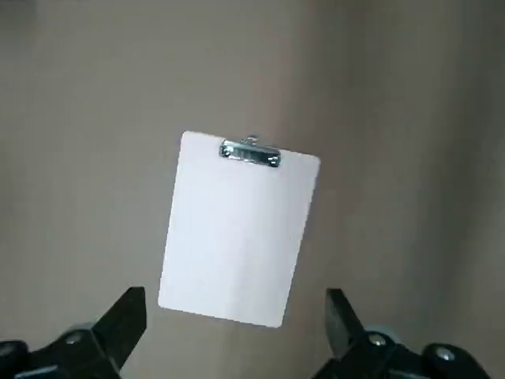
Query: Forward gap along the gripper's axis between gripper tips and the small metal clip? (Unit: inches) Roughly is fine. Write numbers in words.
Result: Thirteen inches
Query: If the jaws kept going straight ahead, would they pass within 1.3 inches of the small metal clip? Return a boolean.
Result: False
